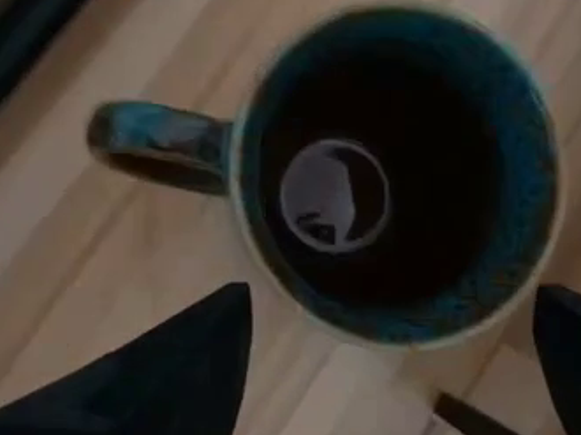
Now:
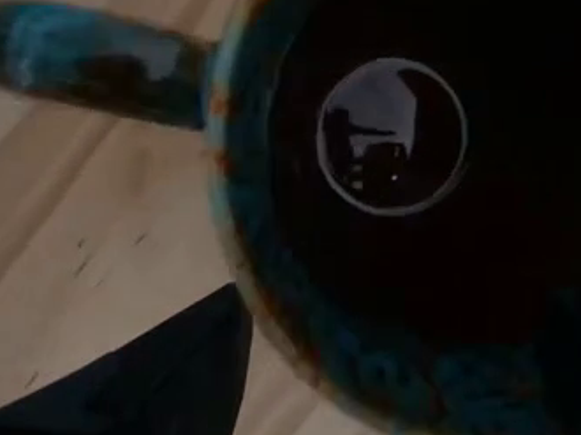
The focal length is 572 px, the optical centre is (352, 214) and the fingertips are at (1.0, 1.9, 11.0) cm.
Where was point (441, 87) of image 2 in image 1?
[369, 160]
